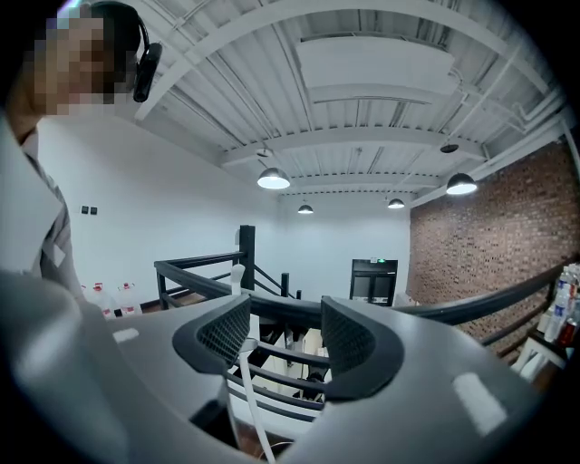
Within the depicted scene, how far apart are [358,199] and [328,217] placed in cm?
144.2

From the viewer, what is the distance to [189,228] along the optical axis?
7.546ft

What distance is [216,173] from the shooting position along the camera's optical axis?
277.7cm

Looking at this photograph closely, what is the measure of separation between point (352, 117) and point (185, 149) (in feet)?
9.57

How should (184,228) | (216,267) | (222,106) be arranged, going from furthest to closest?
1. (216,267)
2. (184,228)
3. (222,106)

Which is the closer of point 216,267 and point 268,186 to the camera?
point 268,186

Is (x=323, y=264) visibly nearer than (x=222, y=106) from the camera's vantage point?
No

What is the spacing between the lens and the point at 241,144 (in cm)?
255.3

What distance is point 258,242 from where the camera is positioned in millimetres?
4611

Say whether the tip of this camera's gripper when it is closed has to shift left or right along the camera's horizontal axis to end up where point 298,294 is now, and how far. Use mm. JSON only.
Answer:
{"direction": "right", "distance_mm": 497}

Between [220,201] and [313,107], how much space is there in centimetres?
261.2

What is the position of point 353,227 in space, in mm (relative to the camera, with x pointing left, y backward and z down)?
(-2758, -5210, -67)

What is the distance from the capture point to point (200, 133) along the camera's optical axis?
6.783 feet

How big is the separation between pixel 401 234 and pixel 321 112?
5.43 m

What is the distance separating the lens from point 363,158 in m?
2.77

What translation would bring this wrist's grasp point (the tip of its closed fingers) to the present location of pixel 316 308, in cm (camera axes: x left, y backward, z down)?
(-10.5, -28.2, 19.6)

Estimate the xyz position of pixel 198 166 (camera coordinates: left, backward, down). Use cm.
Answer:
(171.1, -233.7, -123.8)

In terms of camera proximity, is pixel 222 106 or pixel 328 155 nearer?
pixel 222 106

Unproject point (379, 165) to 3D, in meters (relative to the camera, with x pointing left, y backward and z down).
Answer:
(-2.401, -2.946, -1.621)

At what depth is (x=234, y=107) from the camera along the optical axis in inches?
53.52

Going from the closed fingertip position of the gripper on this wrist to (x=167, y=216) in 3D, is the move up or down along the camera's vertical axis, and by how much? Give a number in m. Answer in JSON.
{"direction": "up", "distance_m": 0.261}

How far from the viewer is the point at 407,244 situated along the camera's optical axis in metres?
4.51

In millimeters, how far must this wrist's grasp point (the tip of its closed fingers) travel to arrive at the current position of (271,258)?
5574

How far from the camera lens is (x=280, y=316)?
407mm

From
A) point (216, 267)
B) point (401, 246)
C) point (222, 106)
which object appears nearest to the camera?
point (222, 106)

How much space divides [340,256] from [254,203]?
3943mm

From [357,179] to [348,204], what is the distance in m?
1.82
